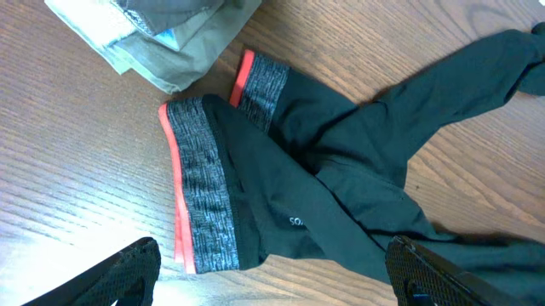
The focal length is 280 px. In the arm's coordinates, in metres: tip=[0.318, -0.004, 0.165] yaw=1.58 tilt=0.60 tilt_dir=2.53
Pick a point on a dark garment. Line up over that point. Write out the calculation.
Dark garment: at (290, 161)
Going straight down, the gripper lands at: (208, 197)
Offset right in the picture ≈ 0.064 m
Offset up in the picture ≈ 0.030 m
Picture right, in the arm's axes = (cos(yaw), sin(yaw)) = (cos(1.58), sin(1.58)) = (-0.009, 1.000)
Picture up, in the arm's axes = (-sin(yaw), cos(yaw)) = (-1.000, -0.009)
Move = offset right × picture right + offset up × picture up = 0.064 × (-0.009, 1.000) + 0.030 × (-1.000, -0.009) = (-0.031, 0.064) m
Goal = tip + move = (0.318, -0.004) + (-0.031, 0.064) = (0.287, 0.060) m
Distance to move = √((-0.031)² + 0.064²) = 0.071 m
Lined up already (within 0.02 m)? 0.071 ≥ 0.02, so no
